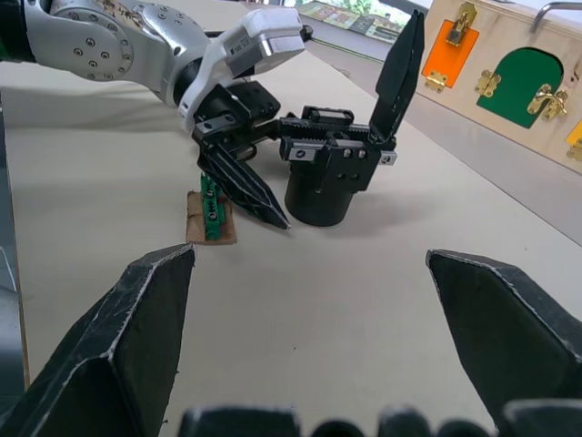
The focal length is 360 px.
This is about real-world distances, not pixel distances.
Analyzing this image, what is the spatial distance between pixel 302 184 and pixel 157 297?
172 mm

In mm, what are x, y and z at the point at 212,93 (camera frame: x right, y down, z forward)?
(-56, -87, 249)

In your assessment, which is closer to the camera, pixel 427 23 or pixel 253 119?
pixel 253 119

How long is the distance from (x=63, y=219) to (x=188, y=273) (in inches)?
6.12

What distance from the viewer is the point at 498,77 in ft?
1.466

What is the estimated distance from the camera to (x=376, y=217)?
278 mm

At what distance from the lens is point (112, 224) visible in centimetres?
21.8

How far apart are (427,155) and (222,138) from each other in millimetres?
236

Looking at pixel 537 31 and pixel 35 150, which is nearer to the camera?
pixel 35 150

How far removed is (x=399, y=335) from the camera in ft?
0.658

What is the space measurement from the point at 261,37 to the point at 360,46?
44.3cm

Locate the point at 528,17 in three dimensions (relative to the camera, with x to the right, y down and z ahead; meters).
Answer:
(0.274, -0.232, 0.410)

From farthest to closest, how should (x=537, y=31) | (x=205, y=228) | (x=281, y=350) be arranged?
(x=537, y=31), (x=205, y=228), (x=281, y=350)

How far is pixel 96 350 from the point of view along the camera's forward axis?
5.7cm

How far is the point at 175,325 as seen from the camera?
8.6 centimetres

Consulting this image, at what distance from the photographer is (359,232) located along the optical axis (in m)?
0.261

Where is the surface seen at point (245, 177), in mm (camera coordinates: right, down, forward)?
(-31, -27, 240)

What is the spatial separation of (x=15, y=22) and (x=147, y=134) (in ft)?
0.354

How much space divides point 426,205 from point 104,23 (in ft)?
0.932

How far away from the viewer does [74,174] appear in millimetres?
242

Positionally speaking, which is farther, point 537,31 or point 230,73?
point 537,31

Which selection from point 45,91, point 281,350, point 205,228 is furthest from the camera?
point 45,91

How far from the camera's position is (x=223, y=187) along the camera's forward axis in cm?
24.5
